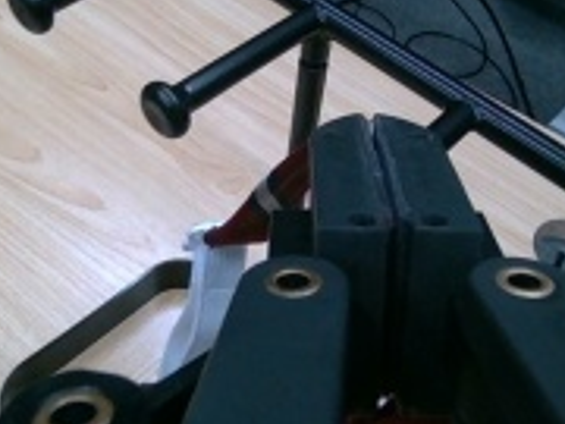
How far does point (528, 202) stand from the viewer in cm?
39.1

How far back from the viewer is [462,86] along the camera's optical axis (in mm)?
147

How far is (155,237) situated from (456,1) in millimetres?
1534

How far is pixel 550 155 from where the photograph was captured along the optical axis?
13.9cm

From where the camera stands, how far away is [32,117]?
0.391 meters

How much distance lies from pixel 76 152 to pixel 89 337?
125 mm

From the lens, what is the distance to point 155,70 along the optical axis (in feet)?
1.403

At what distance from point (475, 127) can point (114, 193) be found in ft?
0.831

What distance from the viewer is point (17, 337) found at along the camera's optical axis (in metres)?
0.308

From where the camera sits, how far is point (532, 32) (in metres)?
1.638

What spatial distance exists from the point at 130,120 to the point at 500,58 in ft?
4.408

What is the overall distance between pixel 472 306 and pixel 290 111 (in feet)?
1.161

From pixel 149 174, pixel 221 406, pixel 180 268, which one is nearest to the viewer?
pixel 221 406

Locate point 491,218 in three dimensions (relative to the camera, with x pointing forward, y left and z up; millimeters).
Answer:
(380, -118, -3)

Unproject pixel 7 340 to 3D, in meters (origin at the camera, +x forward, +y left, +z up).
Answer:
(0.306, 0.118, -0.055)

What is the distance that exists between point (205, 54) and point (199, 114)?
0.057 meters

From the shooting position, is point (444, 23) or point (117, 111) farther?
point (444, 23)

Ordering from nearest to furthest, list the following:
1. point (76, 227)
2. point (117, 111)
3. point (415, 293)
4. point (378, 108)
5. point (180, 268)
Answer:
point (415, 293) → point (180, 268) → point (76, 227) → point (117, 111) → point (378, 108)

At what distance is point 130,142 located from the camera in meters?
0.386

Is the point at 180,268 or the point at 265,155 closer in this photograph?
the point at 180,268

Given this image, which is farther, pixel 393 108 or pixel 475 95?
pixel 393 108

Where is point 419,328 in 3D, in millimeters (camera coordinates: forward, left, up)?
(81, -16, -14)

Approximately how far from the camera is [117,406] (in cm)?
6.2
